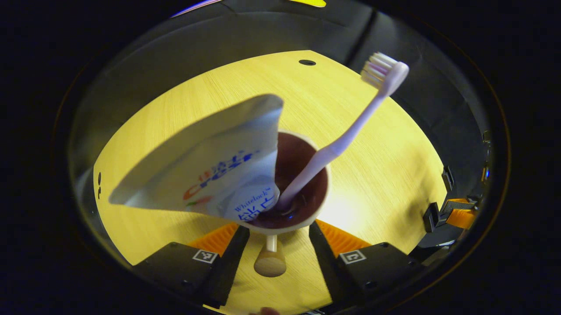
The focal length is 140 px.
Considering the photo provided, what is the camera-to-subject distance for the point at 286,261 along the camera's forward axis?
0.514 feet

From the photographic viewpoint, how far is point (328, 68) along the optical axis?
1.118 ft

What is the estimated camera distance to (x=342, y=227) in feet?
0.588

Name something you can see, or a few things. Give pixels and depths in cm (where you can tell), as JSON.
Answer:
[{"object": "white toothpaste tube", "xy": [210, 175]}, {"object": "pale toothbrush", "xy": [346, 135]}, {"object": "beige cup", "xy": [306, 221]}, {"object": "wooden desktop", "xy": [385, 175], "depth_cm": 21.4}]

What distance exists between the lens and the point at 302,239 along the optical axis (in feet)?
0.564

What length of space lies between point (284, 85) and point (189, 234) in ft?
1.278

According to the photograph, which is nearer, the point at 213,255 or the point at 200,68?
the point at 213,255

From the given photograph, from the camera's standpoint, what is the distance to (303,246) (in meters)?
0.168

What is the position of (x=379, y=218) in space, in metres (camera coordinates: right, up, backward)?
(0.176, -0.115, -0.183)

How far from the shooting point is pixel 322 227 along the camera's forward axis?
0.116 meters

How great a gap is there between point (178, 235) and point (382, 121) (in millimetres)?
504

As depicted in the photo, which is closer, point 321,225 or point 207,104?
point 321,225

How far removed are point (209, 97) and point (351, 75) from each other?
1.415 feet

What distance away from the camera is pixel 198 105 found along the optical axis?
25.7 centimetres

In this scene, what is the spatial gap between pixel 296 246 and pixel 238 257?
0.356ft

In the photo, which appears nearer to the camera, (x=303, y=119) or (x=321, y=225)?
(x=321, y=225)

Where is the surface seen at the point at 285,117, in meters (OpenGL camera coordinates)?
(0.010, 0.095, -0.249)

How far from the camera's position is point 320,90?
286mm
